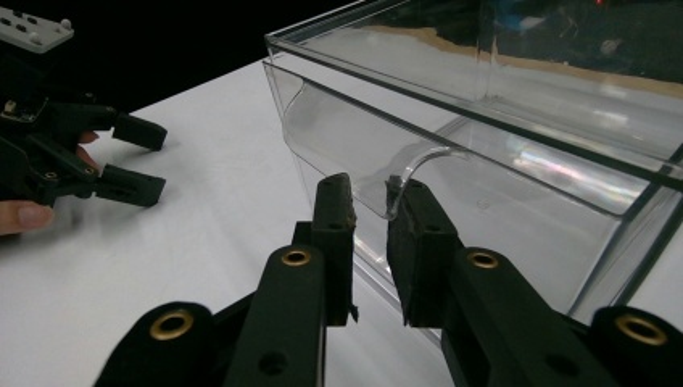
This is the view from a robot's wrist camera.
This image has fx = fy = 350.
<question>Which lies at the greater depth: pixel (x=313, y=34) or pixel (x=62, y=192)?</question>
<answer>pixel (x=62, y=192)</answer>
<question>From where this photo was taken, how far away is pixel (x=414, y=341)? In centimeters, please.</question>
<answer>16.1</answer>
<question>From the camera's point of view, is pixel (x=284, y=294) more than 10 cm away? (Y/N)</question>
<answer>N</answer>
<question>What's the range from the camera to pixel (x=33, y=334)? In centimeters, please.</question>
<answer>19.5</answer>
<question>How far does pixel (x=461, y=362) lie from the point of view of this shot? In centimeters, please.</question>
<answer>6.8</answer>
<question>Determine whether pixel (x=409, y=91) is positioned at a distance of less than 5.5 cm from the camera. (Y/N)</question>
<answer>N</answer>
